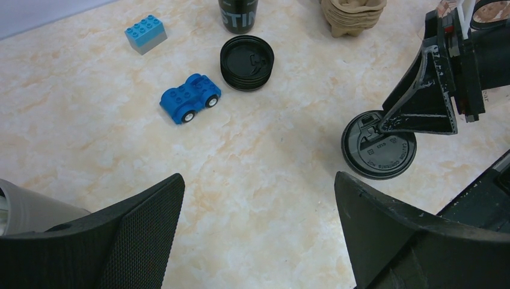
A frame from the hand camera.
Along where the gripper points, the separation between its tips and the lid located at (379, 153) is 119 mm.
The fingertips would draw level with the black cup after a forward move of 414 mm.
Moving straight along its axis, the tool tip reaches the level of the blue toy car after 241 mm.
From the hand's current position, the lid located at (379, 153) is to the right.
